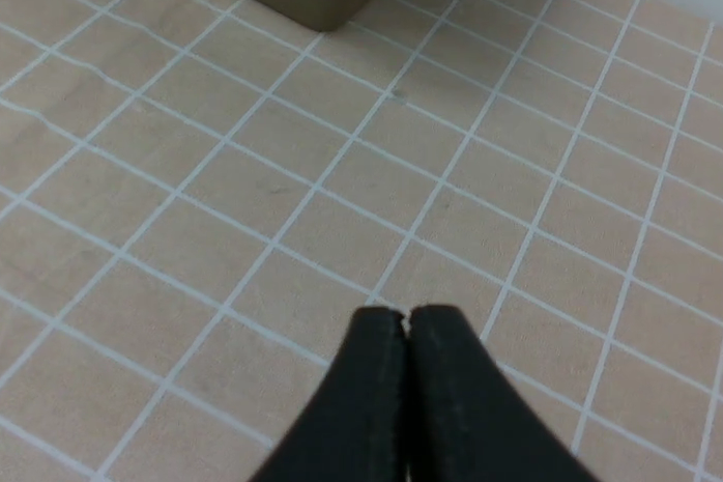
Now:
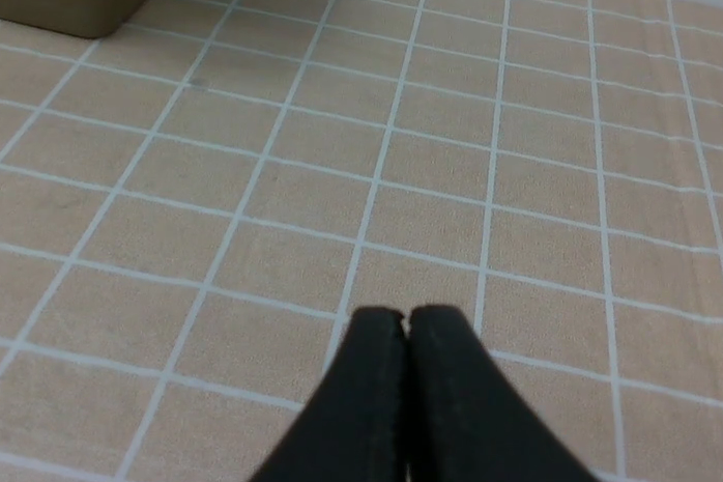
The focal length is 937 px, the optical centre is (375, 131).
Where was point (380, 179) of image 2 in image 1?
[537, 227]
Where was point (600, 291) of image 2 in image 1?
[708, 386]
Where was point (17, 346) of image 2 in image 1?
[223, 310]
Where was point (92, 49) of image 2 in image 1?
[317, 41]
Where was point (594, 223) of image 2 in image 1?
[720, 317]
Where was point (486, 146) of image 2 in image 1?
[640, 216]
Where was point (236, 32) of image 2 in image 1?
[441, 48]
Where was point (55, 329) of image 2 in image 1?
[253, 302]
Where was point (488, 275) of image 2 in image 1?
[612, 345]
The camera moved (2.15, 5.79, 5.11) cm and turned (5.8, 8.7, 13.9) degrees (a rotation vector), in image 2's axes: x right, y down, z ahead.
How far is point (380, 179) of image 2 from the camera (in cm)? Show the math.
Same point in image 1: (537, 227)
Lens distortion: small
Without the rotation = (537, 227) rotated by (-5.8, -8.7, -13.9) degrees = (425, 296)
Shift in y = 296 - 179 = 117 px
Pixels from centre = 296 - 131 = 165 px
Depth = (focal length · move down - pixels from centre · move ahead) / shift = (937 · 5.79 - 165 · 5.11) / 117 = (5425.23 - 843.15) / 117 = 4582.08 / 117 = 39.2 cm
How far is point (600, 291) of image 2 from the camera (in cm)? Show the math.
Same point in image 1: (708, 386)
Lens distortion: small
Without the rotation = (708, 386) rotated by (-5.8, -8.7, -13.9) degrees = (624, 406)
Shift in y = 406 - 291 = 115 px
Pixels from centre = 406 - 131 = 275 px
Depth = (focal length · move down - pixels from centre · move ahead) / shift = (937 · 5.79 - 275 · 5.11) / 115 = (5425.23 - 1405.25) / 115 = 4019.98 / 115 = 35.0 cm
